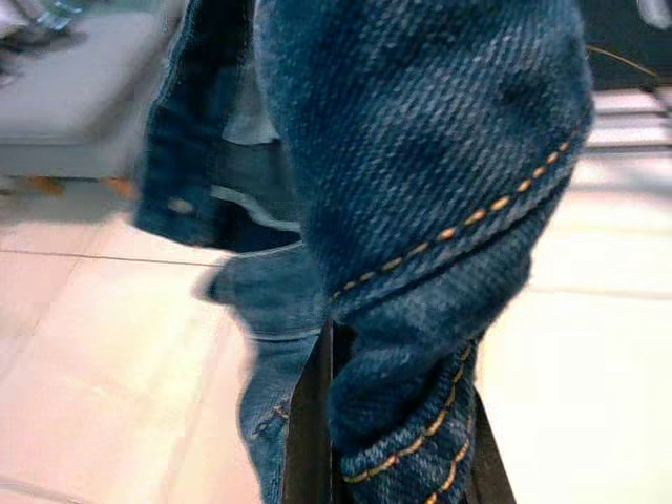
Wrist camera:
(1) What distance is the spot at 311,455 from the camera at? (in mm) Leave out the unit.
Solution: 62
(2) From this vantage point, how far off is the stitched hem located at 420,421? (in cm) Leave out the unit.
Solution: 6
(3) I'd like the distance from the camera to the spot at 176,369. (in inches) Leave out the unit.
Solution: 37
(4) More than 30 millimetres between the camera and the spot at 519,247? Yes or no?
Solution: yes
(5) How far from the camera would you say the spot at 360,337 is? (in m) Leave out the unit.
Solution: 0.06
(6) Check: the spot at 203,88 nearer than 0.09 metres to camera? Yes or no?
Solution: no
